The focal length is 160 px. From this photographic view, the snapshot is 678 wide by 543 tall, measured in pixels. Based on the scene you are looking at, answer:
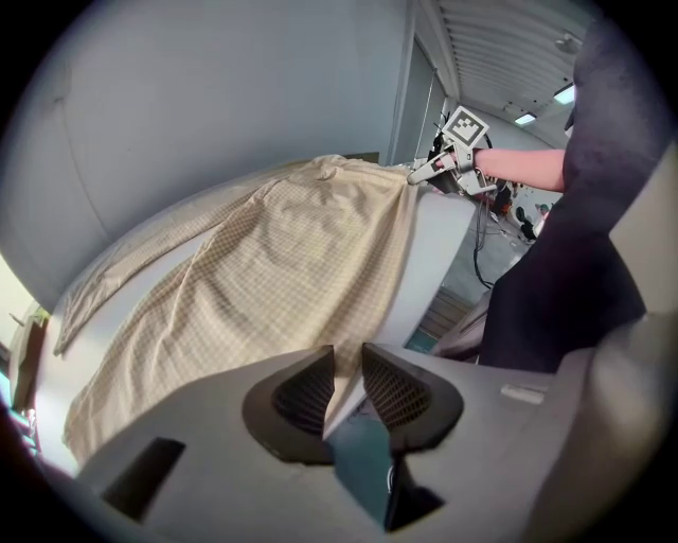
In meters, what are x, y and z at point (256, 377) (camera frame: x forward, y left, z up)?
(0.062, 0.041, -0.051)

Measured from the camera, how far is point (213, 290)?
0.451 feet

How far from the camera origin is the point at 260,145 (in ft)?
1.612

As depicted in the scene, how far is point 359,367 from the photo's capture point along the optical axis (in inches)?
4.16

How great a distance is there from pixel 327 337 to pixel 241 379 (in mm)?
69

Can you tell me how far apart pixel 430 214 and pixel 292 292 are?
0.284 m

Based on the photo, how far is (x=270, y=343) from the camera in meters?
0.109

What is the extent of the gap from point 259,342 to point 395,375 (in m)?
0.099

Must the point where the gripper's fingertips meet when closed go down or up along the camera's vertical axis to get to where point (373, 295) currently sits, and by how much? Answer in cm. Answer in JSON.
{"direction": "up", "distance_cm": 3.0}

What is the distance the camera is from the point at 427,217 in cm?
26.7

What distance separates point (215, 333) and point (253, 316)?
1.46 inches

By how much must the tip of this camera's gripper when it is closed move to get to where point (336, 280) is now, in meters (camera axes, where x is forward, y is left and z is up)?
(0.042, 0.014, 0.043)

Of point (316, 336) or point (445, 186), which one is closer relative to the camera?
point (316, 336)

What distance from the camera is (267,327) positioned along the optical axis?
0.119 meters

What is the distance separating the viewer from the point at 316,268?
162mm

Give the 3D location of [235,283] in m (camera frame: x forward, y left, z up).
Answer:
(0.145, 0.109, -0.014)

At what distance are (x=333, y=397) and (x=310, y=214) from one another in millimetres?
226

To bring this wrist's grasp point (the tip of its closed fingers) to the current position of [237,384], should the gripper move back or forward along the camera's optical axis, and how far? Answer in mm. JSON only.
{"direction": "back", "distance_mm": 56}

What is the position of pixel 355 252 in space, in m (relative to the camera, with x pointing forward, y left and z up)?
(0.176, -0.014, 0.019)

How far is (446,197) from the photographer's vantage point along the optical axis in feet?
1.168

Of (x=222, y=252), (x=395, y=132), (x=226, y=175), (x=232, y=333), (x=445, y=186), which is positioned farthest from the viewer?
(x=395, y=132)

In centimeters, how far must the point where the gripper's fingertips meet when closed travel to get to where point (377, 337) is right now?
2.3

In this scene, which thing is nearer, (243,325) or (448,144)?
(243,325)

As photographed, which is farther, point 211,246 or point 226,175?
point 226,175

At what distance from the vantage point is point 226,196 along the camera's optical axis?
0.300m

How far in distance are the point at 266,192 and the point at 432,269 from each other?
28.3 cm

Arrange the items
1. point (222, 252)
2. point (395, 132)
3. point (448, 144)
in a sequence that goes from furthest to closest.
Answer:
point (395, 132), point (448, 144), point (222, 252)
